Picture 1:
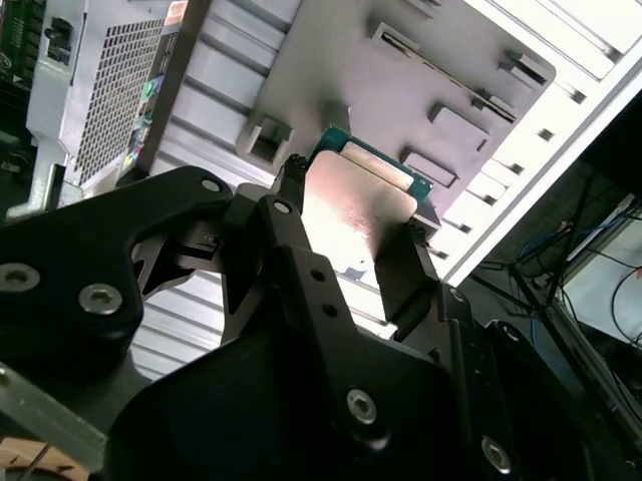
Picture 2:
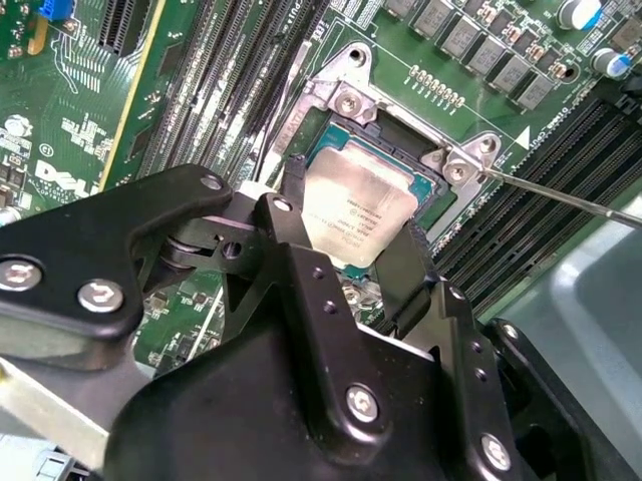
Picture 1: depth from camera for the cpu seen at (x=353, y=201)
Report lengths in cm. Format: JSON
{"estimate_cm": 14}
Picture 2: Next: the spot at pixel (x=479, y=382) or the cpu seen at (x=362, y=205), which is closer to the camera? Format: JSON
{"estimate": "spot at pixel (x=479, y=382)"}
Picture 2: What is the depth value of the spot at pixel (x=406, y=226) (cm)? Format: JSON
{"estimate_cm": 15}
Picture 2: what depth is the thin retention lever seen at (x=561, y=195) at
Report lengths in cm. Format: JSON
{"estimate_cm": 11}
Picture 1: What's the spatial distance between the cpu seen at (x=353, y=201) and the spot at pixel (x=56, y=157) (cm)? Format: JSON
{"estimate_cm": 19}
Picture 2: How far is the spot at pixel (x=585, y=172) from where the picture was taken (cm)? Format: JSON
{"estimate_cm": 14}
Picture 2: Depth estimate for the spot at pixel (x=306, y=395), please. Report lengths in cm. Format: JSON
{"estimate_cm": 6}
